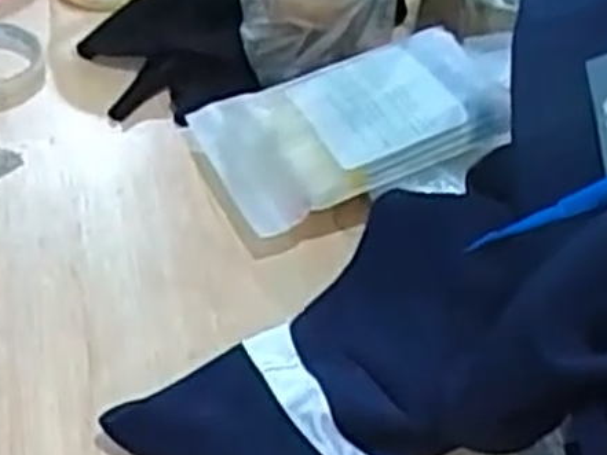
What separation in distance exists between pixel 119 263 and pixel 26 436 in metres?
0.120

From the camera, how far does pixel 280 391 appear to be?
1.556ft

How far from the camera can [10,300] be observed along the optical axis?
52.2 centimetres

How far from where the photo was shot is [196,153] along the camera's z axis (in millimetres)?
624

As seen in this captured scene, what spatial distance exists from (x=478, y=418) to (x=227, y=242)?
0.202m

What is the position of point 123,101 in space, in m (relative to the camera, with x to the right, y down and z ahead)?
(-0.129, -0.091, 0.717)

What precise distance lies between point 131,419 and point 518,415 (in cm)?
17.2

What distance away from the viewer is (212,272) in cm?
55.7

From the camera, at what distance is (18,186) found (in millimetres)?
585

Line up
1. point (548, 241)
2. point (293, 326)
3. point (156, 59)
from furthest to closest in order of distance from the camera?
point (156, 59)
point (293, 326)
point (548, 241)

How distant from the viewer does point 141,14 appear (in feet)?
2.598

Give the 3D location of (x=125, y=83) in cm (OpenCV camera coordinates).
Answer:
(-13.1, -10.7, 74.0)

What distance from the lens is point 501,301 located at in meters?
0.437

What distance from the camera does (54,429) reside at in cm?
46.7

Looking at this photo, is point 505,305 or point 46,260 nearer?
point 505,305

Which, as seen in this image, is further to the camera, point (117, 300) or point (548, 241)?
point (117, 300)

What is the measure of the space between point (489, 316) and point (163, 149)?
10.49 inches

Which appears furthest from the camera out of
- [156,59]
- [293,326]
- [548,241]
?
[156,59]

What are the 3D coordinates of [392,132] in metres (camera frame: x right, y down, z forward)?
(0.051, -0.054, 0.578)

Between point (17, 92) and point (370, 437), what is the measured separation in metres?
0.390

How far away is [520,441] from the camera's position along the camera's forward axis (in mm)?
428

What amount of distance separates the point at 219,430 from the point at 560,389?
6.16 inches
